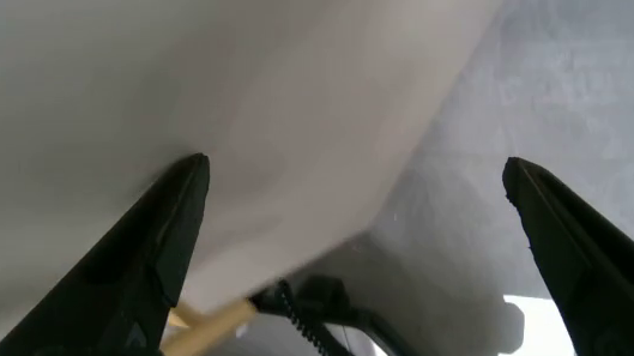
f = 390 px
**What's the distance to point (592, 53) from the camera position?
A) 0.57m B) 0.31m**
A) 0.57m

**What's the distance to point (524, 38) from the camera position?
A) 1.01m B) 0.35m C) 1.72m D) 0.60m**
D) 0.60m

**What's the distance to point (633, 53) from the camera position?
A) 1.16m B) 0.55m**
B) 0.55m

